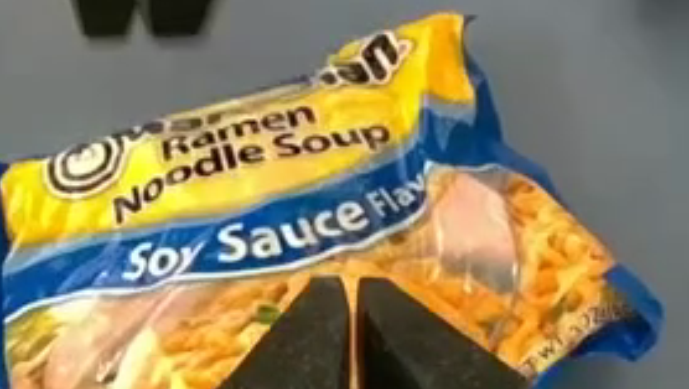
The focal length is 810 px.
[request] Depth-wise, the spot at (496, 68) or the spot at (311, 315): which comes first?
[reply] the spot at (311, 315)
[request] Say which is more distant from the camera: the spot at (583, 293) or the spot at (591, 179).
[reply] the spot at (591, 179)
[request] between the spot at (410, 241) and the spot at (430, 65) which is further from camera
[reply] the spot at (430, 65)
